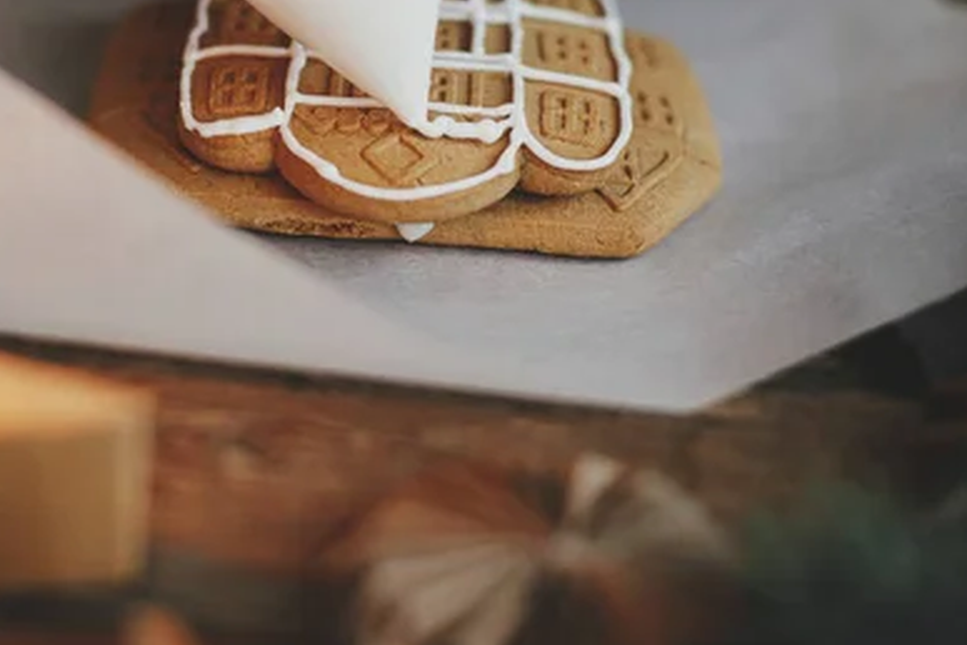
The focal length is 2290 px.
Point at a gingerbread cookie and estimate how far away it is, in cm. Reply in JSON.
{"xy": [478, 151], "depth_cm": 43.9}
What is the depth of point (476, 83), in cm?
45.4
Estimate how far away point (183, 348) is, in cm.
38.6
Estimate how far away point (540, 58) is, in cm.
46.6
